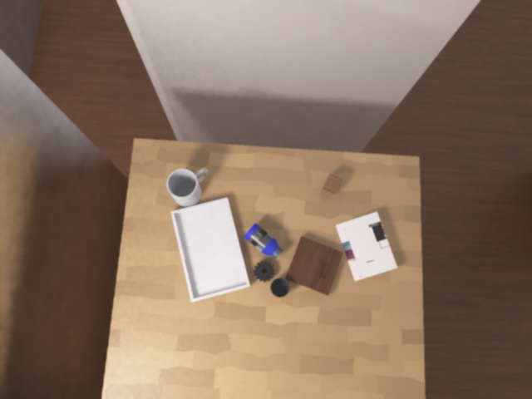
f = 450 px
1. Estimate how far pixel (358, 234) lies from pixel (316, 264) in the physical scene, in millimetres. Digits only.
139
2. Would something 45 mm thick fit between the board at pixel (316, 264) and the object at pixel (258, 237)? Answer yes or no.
no
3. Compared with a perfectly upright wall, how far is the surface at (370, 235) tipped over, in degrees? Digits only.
78
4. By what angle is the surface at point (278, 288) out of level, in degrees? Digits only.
0
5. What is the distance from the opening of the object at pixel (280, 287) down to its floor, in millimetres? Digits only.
34
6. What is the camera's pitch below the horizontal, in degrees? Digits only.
77
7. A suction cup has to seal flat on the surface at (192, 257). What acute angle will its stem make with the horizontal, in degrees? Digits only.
90
